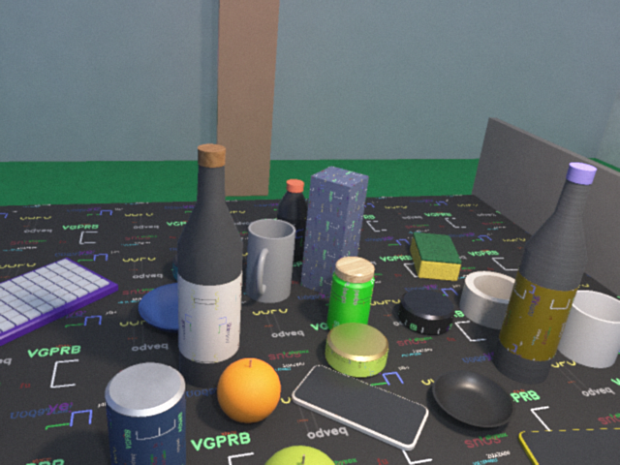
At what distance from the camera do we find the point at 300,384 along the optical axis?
2.283 ft

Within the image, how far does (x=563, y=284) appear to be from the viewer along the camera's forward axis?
68.1cm

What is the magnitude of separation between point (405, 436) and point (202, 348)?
26.0 centimetres

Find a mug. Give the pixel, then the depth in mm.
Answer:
[269,260], 841 mm

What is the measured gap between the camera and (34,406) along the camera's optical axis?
633 mm

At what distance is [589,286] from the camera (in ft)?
3.354

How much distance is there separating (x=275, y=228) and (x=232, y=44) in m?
1.963

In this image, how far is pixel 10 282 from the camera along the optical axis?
0.831 m

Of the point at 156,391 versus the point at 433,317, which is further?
the point at 433,317

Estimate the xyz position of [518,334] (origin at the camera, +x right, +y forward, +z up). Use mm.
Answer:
(279, 729, -137)

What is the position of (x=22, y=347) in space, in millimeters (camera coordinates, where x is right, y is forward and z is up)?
(-382, 725, -153)

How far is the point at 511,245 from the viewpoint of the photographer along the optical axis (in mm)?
1157

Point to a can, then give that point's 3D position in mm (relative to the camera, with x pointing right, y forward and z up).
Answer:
[356,350], at (63, 726, -157)

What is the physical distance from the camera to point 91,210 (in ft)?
3.703

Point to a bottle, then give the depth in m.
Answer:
(209, 278), 0.617 m

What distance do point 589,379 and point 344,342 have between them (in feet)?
1.162

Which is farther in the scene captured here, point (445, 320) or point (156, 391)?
point (445, 320)

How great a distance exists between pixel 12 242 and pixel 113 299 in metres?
0.280

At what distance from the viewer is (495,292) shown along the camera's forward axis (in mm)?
934

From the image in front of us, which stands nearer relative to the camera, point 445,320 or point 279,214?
point 445,320
